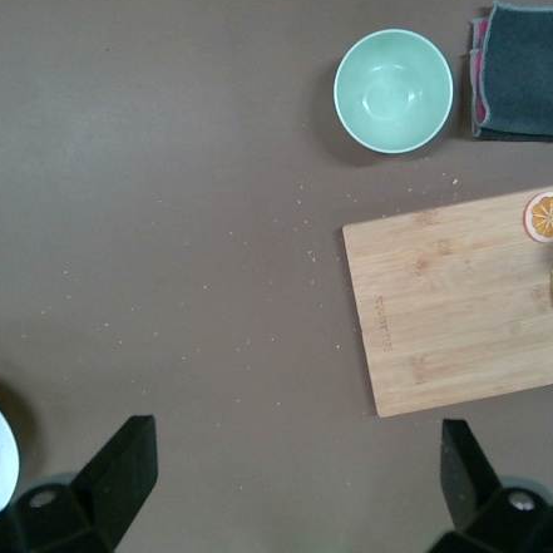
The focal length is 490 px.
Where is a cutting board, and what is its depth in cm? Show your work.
Position in the image: (462, 320)
Endpoints: (484, 200), (515, 390)
Span in pixels = √((515 - 484)² + (390 - 200)²) = 193 px
True span ≈ 23.4 cm
Distance = focal length × true span / span in pixels = 490 × 23.4 / 193 = 59.4 cm
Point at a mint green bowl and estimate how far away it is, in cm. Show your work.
Position in the image: (391, 88)
Endpoints: (351, 133), (436, 48)
Span in pixels = √((436 - 351)² + (133 - 48)²) = 120 px
True span ≈ 11.8 cm
Distance = focal length × true span / span in pixels = 490 × 11.8 / 120 = 48.2 cm
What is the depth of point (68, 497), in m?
0.11
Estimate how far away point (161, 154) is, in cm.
53.9
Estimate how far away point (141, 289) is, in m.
0.56
